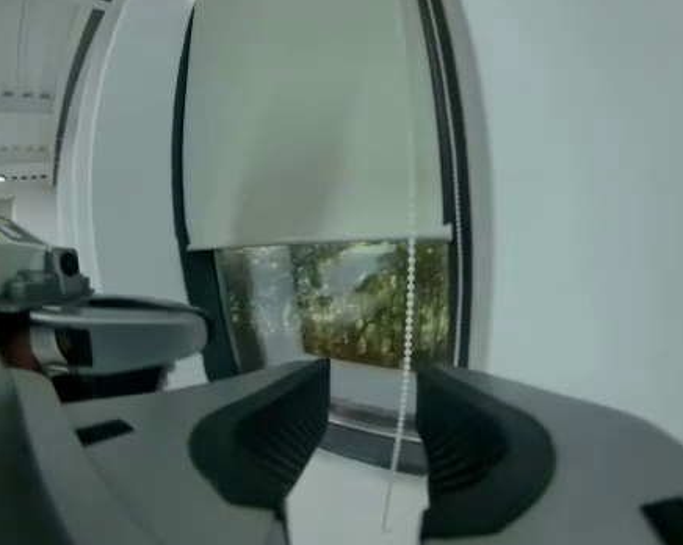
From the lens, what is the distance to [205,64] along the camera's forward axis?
500mm

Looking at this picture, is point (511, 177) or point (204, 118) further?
point (204, 118)

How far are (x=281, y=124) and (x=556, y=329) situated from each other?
59.6 centimetres

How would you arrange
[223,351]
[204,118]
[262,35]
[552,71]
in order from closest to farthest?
[552,71]
[262,35]
[204,118]
[223,351]

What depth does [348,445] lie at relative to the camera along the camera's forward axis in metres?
0.611

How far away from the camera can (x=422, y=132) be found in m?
0.298

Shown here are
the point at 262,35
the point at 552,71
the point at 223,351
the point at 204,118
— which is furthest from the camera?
the point at 223,351

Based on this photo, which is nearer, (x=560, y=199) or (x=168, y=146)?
(x=560, y=199)

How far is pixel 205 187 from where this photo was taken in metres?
0.587

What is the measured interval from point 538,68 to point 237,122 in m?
0.597

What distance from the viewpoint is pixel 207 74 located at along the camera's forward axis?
1.649ft

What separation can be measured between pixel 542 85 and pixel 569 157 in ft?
0.335

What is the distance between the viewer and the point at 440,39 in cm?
22.9

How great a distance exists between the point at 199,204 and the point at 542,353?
0.836 meters

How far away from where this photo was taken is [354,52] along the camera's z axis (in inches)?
12.28

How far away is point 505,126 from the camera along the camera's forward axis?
0.732 ft

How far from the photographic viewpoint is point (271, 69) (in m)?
0.401

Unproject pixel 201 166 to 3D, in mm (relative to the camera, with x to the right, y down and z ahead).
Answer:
(-399, -283, 582)

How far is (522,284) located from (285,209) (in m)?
0.431

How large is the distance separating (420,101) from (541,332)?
385mm

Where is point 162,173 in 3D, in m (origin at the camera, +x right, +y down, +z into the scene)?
(-0.542, -0.277, 0.590)

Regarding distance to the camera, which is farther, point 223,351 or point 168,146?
point 223,351

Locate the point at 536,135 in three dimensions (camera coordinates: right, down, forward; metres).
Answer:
(0.241, -0.168, 0.206)
